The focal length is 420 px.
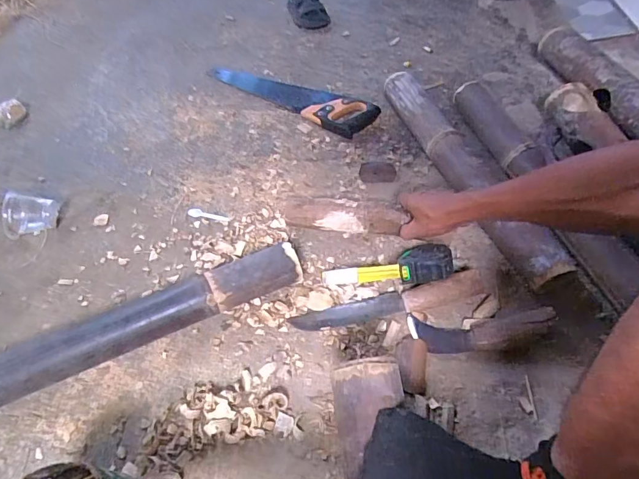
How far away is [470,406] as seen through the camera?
57.7 centimetres

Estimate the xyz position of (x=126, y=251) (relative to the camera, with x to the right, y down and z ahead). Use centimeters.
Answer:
(-34.3, 2.0, 74.8)

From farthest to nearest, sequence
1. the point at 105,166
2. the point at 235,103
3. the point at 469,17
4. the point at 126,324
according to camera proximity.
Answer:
the point at 469,17, the point at 235,103, the point at 105,166, the point at 126,324

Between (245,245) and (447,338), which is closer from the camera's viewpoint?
(447,338)

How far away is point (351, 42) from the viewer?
106.6cm

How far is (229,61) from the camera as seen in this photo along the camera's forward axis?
1.051 m

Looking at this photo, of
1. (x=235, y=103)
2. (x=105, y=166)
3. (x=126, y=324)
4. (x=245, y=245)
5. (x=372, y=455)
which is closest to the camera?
(x=372, y=455)

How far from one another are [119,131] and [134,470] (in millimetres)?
685

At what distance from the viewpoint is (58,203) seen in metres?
0.808

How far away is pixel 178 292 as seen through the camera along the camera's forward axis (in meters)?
0.613

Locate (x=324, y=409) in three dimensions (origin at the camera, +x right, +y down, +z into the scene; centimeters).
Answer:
(0.6, 22.6, 58.1)

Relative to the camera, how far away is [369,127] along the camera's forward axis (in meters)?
0.896

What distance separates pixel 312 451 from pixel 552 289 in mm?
409

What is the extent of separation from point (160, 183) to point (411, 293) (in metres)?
0.529

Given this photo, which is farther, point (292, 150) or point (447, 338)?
point (292, 150)

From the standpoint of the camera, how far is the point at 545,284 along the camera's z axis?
0.625 metres

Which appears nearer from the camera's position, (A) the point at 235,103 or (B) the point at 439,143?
(B) the point at 439,143

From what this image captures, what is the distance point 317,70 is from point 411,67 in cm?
22.7

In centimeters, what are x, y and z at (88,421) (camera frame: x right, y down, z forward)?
(-31.3, 24.5, 58.4)

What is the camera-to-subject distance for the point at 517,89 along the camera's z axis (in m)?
0.922

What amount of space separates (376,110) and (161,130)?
47.6cm

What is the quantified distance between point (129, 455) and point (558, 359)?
1.909 feet

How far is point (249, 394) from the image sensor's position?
59.1 cm
